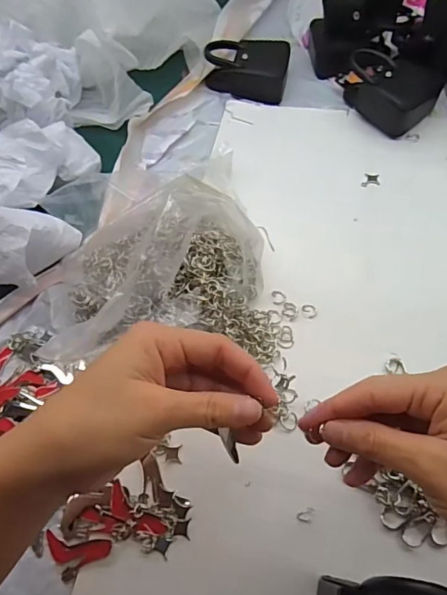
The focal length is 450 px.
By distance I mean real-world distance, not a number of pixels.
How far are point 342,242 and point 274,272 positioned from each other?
0.240 feet

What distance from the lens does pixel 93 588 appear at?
282mm

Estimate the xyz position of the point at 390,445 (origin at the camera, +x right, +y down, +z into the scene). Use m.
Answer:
(0.080, 0.071, 0.216)

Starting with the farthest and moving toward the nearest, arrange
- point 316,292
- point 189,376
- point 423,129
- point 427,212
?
point 423,129
point 427,212
point 316,292
point 189,376

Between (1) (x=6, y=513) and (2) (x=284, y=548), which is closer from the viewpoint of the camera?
(1) (x=6, y=513)

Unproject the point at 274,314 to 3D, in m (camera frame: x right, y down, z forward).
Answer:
(0.042, 0.014, 0.374)

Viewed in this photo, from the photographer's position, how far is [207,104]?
525 mm

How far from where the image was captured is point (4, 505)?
20.6 centimetres

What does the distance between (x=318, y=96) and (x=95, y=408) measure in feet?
1.528

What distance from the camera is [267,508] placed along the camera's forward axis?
301 millimetres

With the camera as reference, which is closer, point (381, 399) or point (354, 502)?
point (381, 399)

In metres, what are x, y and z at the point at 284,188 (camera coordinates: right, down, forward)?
(0.061, -0.109, 0.452)

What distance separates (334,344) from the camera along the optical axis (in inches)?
14.18

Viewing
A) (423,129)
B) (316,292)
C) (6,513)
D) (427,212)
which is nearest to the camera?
(6,513)

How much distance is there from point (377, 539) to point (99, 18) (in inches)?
21.61

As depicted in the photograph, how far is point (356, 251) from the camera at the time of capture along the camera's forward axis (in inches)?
16.05

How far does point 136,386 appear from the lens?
218 millimetres

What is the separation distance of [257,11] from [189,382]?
1.817 feet

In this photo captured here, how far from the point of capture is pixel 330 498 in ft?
0.978

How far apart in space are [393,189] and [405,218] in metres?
0.038

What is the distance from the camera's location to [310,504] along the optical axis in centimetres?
29.8

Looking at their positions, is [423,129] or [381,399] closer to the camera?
[381,399]

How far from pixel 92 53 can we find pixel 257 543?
51.6 centimetres
